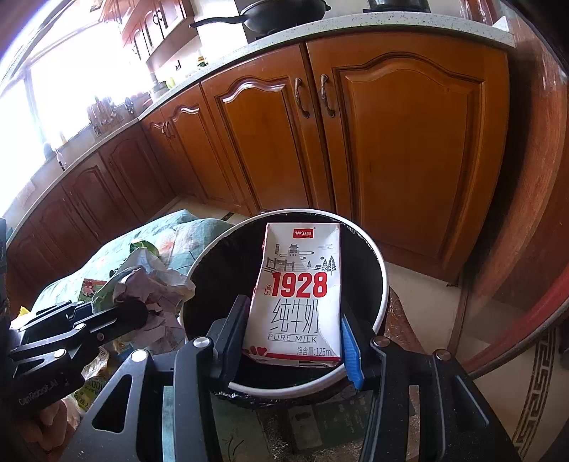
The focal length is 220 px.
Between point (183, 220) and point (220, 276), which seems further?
point (183, 220)

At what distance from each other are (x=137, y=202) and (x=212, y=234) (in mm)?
1314

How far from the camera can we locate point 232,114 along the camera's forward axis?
605mm

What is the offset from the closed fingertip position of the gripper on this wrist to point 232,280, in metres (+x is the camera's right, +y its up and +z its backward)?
(-0.066, -0.007, -0.119)

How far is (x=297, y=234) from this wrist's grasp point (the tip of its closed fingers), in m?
0.042

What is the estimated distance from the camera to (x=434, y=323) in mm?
523

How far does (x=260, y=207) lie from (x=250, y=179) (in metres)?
0.143

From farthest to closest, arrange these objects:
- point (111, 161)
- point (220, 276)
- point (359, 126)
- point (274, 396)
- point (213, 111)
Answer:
point (111, 161) → point (213, 111) → point (359, 126) → point (220, 276) → point (274, 396)

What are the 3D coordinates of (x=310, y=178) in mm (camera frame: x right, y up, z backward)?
(64, 191, -625)

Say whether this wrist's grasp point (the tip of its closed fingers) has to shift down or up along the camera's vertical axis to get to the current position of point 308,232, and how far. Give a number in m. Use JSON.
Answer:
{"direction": "up", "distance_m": 0.043}

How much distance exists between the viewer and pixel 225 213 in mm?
1100

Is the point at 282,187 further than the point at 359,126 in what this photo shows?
Yes

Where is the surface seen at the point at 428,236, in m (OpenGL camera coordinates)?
(0.373, 0.017, -0.500)

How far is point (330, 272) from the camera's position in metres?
0.113

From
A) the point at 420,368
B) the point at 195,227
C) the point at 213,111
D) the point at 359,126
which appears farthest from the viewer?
the point at 213,111

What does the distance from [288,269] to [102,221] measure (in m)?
1.535

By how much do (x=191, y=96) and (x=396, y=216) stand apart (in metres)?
0.824

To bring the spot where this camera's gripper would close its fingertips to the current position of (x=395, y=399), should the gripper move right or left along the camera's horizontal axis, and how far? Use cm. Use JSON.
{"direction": "right", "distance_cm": 3.1}

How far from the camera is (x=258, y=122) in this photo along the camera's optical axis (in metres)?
0.573

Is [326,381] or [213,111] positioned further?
[213,111]

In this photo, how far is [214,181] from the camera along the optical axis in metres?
0.975

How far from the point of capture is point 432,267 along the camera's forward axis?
1.818 ft

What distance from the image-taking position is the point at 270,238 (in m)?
0.133

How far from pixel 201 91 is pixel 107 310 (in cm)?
76.5

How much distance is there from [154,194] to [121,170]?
0.319 m

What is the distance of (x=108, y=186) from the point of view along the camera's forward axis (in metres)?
1.016

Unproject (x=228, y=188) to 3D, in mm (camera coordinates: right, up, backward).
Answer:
(-268, 247, -938)
